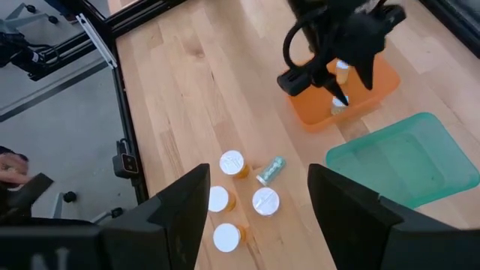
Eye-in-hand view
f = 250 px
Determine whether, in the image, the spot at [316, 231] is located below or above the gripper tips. In the image, the spot at [316, 231] is below the gripper tips.
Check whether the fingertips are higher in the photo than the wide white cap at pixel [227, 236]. Yes.
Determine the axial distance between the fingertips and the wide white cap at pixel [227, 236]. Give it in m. 0.224 metres more.
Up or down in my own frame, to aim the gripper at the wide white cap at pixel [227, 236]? It's down.
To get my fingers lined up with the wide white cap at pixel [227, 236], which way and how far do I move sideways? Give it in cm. It's 3.1 centimetres to the left.
